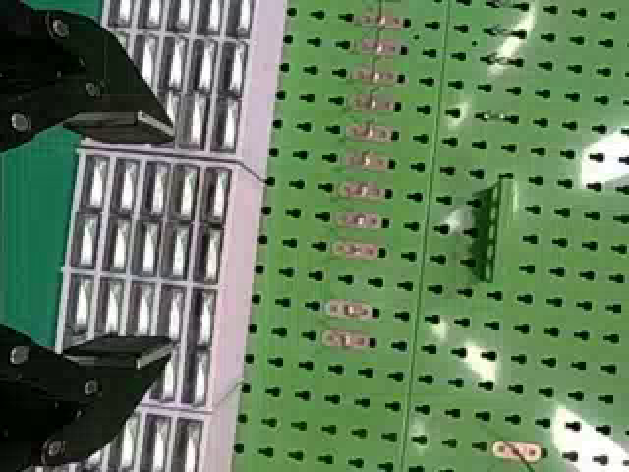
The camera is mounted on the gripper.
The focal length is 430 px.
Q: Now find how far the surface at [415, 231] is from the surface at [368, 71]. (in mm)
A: Looks like 285 millimetres.
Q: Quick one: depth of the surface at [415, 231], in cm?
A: Its depth is about 71.7 centimetres.
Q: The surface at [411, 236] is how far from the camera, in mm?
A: 699 millimetres.
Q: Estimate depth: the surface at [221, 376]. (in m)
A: It's roughly 0.601 metres from the lens.
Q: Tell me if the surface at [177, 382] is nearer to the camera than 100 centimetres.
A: Yep
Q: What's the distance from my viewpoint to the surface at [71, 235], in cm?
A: 59.8 centimetres or so.
